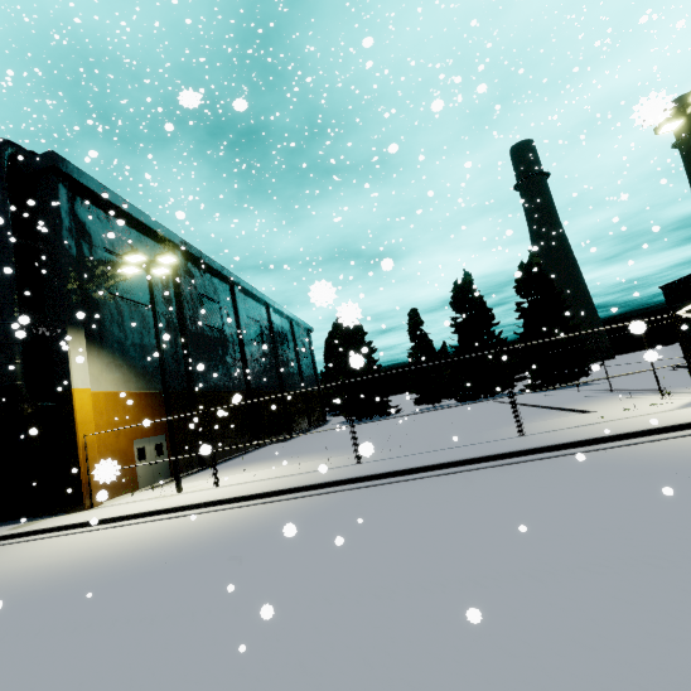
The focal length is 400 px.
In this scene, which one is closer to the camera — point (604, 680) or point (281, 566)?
point (604, 680)

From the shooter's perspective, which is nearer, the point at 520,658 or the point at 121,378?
the point at 520,658

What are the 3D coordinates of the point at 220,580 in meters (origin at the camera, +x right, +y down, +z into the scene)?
(-2.10, 3.90, 6.57)

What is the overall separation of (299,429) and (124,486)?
32.2 m

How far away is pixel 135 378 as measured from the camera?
21171 mm

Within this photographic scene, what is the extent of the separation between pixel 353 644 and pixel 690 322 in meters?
49.2

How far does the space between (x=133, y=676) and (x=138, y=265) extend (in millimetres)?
16160

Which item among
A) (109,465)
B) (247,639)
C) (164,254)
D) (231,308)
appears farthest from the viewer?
(231,308)

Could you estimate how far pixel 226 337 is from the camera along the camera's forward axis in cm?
3422

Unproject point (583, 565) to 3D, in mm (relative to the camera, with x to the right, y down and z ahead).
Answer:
(2862, 2670, 5039)

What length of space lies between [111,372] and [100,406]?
76.6 inches

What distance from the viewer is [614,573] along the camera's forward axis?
4.72 m

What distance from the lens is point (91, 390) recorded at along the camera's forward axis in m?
17.9

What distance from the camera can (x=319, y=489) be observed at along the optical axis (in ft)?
39.8

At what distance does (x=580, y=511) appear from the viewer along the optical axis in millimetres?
6839

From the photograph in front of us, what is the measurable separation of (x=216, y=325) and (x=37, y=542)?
22.0 meters

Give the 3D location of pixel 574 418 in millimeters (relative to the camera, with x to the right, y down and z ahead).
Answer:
(8601, 2754, 15733)

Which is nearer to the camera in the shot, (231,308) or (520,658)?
(520,658)

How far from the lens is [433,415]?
33.4m

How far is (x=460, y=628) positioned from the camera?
4154mm

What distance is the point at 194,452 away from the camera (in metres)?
25.4

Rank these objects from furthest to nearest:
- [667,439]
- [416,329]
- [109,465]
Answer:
[416,329] > [667,439] > [109,465]

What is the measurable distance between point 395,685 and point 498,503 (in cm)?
516
